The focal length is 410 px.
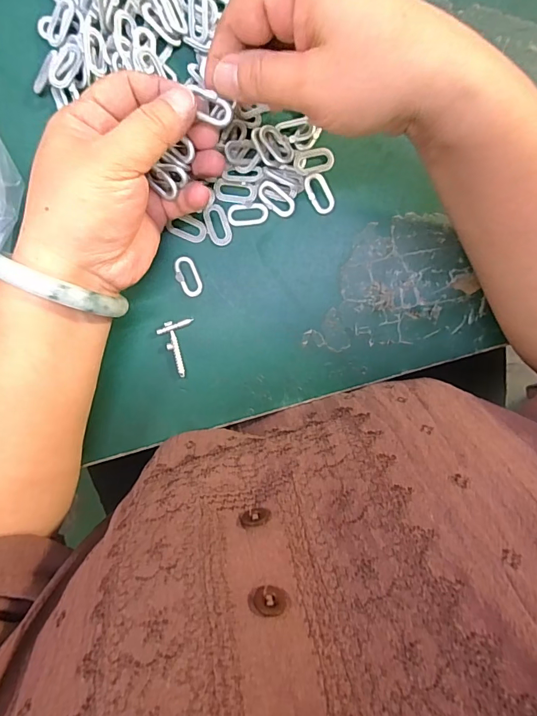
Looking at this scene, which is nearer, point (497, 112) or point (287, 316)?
point (497, 112)

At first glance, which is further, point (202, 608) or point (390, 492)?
point (390, 492)

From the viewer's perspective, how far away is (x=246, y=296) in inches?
10.88

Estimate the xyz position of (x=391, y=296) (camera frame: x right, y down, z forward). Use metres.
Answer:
(0.083, -0.041, 0.279)

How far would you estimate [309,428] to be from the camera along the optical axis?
241 mm

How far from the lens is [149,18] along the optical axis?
246mm

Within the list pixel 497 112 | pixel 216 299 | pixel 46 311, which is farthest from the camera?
pixel 216 299

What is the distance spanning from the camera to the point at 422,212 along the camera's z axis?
27.5 cm

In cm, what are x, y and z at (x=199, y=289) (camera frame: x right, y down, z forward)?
(-4.6, -4.5, 27.3)

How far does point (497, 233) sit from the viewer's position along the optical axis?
21.6 cm

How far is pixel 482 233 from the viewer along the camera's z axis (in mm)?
222

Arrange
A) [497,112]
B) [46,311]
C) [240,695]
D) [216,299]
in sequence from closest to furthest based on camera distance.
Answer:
[240,695]
[497,112]
[46,311]
[216,299]

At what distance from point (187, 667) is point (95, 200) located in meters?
0.19

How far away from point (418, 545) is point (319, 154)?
230 mm

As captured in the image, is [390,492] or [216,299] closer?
[390,492]

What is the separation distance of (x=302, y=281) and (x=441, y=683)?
8.45 inches

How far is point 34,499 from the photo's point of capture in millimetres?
229

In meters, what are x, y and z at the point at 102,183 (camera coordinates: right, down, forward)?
(-0.073, -0.076, 0.181)

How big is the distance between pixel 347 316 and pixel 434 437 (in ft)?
0.35

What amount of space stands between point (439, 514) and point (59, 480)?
0.677ft

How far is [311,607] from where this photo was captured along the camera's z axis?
0.540 feet

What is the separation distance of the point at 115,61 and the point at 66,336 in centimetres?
16.5

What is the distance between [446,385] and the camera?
0.823ft
